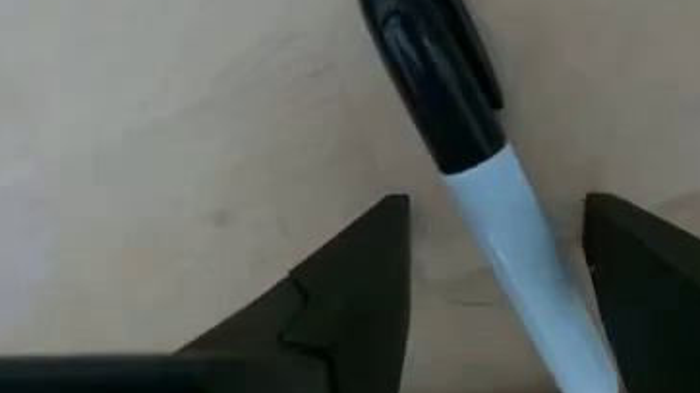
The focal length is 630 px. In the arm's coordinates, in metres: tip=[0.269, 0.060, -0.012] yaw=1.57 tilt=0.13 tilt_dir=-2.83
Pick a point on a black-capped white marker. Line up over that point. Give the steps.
Black-capped white marker: at (480, 208)
Where the gripper would land: (494, 216)
Gap right in the image ≈ -0.003 m
Gap up in the image ≈ 0.004 m
Image right, in the arm's axes = (cos(yaw), sin(yaw)) = (cos(1.57), sin(1.57)) = (0.001, 1.000)
Image up, in the arm's axes = (-sin(yaw), cos(yaw)) = (-1.000, 0.001)
Move = gap right * image right + gap up * image up = -0.003 * (0.001, 1.000) + 0.004 * (-1.000, 0.001) = (-0.004, -0.003) m
Goal = tip + move = (0.269, 0.060) + (-0.004, -0.003) = (0.265, 0.057) m
Length of the move = sqrt((-0.004)^2 + (-0.003)^2) = 0.005 m
Lined up to begin with (within 0.02 m)? 0.005 < 0.02, so yes
